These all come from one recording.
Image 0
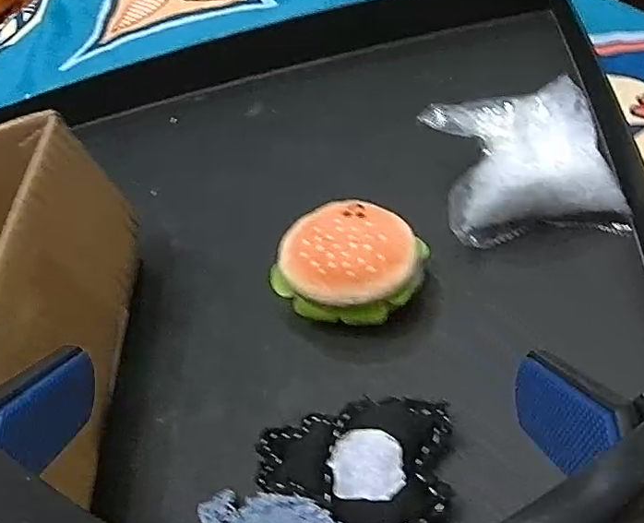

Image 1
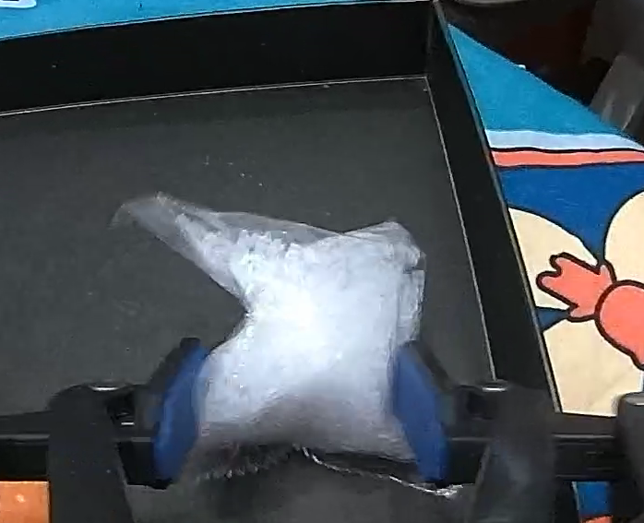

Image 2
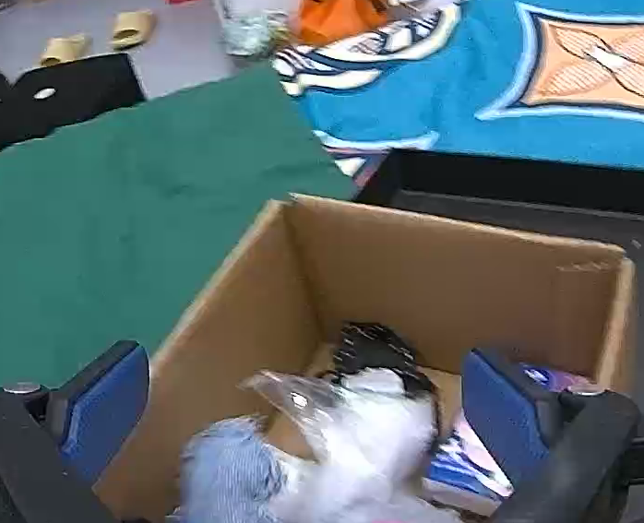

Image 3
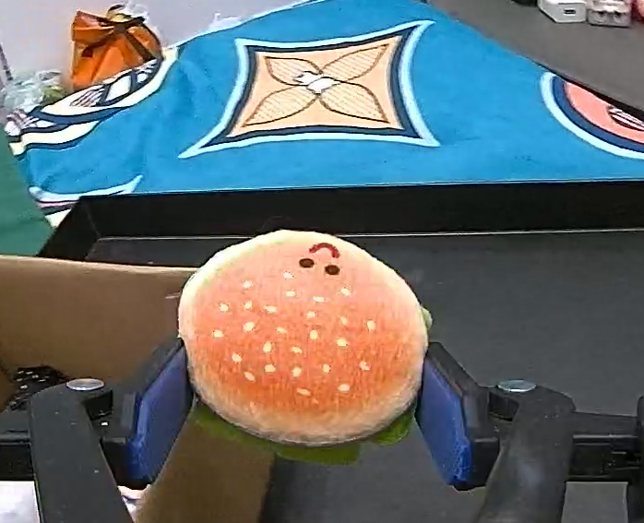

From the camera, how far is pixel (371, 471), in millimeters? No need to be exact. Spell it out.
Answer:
Two hundred seventy-five millimetres
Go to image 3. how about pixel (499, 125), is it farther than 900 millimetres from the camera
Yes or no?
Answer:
No
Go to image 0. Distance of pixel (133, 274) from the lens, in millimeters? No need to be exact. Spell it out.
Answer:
Three hundred seven millimetres
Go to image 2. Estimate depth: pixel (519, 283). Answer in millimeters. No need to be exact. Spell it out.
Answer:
Two hundred fifty-seven millimetres
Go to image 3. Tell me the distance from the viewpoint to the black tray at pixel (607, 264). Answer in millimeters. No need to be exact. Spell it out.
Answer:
Three hundred twenty-seven millimetres
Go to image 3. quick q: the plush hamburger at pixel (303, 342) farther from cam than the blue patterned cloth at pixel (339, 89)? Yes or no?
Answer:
No
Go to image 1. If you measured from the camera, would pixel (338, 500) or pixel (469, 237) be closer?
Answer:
Pixel (338, 500)
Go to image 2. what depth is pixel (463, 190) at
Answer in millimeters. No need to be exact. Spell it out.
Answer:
Four hundred five millimetres
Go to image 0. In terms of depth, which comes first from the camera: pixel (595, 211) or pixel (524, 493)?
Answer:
Pixel (524, 493)
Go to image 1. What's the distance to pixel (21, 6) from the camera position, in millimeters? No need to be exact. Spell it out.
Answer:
Three hundred three millimetres
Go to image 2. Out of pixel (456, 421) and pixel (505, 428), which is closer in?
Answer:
Pixel (505, 428)
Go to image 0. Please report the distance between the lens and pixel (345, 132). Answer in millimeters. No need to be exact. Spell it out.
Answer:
Three hundred forty-seven millimetres
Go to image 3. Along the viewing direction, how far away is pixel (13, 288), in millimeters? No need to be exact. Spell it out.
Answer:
Two hundred seventy millimetres
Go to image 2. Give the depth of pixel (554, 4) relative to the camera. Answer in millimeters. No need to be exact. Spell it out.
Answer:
Five hundred sixty-seven millimetres
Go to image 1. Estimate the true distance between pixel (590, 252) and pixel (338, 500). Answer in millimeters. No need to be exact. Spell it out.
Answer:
One hundred three millimetres
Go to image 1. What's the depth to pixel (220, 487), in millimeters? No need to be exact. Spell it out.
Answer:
One hundred fifty-six millimetres
